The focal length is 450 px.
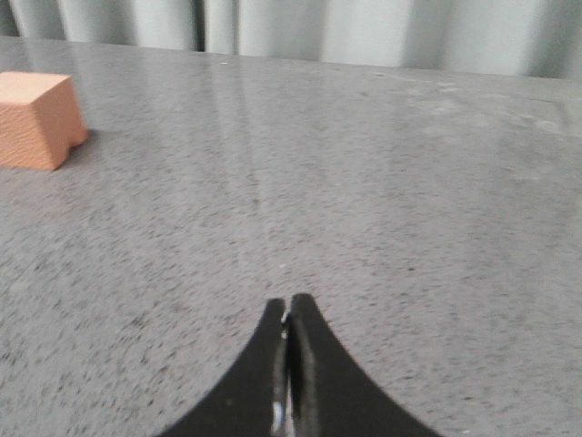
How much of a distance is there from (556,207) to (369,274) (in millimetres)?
178

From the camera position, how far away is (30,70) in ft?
1.818

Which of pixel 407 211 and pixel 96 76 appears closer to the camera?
pixel 407 211

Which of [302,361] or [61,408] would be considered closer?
[302,361]

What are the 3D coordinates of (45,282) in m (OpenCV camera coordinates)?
(-0.143, 0.044, 0.267)

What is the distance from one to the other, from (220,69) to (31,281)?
15.48 inches

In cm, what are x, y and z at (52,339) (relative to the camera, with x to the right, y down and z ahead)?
(-12.2, 6.8, 23.5)

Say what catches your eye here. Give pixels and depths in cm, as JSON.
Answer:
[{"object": "orange cube", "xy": [39, 121], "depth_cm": 34.6}]

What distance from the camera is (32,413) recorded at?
0.661 ft

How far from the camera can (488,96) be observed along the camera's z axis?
54.1 centimetres

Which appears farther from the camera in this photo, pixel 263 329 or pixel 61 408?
pixel 61 408

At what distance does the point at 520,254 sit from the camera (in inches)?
11.98

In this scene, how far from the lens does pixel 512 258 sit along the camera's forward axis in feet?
0.988

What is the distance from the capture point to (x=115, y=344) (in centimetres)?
23.3

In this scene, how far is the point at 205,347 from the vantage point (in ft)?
0.767

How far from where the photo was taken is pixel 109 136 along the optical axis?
42.2 centimetres

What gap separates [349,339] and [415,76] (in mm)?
448

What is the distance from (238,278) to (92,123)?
26.4 cm
